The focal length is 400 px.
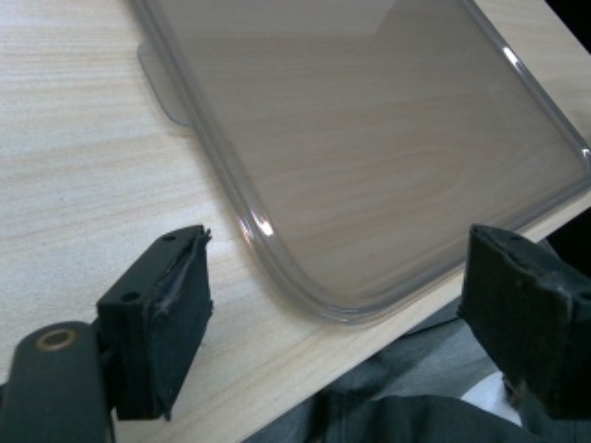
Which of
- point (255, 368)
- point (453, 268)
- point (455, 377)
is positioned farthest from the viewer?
point (455, 377)

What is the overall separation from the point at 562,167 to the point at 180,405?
319mm

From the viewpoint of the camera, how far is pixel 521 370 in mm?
75

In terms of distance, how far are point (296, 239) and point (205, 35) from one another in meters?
0.110

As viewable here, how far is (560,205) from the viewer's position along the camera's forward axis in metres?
0.270

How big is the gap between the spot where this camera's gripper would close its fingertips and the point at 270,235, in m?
0.048

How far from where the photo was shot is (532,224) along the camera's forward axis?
0.800ft

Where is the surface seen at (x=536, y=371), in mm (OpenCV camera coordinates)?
(44, 27, 71)

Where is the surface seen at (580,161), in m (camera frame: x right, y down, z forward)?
(0.237, -0.050, 0.324)

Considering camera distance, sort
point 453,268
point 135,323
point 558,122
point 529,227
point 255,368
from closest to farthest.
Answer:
1. point 135,323
2. point 255,368
3. point 453,268
4. point 529,227
5. point 558,122

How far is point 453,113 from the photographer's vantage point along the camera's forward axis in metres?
0.265

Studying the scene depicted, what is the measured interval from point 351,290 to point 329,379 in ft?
0.119

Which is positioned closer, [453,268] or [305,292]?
[305,292]

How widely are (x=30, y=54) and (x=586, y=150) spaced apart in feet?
1.291

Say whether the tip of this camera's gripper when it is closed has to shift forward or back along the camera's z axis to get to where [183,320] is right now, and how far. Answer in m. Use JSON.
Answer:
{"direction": "back", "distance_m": 0.032}

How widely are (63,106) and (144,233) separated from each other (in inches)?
2.22

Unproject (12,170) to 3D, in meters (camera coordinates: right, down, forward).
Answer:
(-0.088, -0.016, 0.126)

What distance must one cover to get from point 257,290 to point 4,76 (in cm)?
11.5

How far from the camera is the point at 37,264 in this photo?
0.385ft

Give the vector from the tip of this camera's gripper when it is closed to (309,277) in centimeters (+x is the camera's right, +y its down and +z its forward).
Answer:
(-0.7, 1.4, 4.2)

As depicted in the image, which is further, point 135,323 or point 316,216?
point 316,216

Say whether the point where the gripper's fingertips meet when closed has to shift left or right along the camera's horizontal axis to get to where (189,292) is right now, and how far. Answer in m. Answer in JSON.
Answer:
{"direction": "left", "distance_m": 0.035}

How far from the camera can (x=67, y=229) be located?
4.93 inches

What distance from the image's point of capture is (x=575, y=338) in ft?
0.208

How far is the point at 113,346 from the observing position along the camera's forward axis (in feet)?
0.216

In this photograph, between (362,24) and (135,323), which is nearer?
(135,323)

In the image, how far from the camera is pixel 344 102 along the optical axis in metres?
0.217
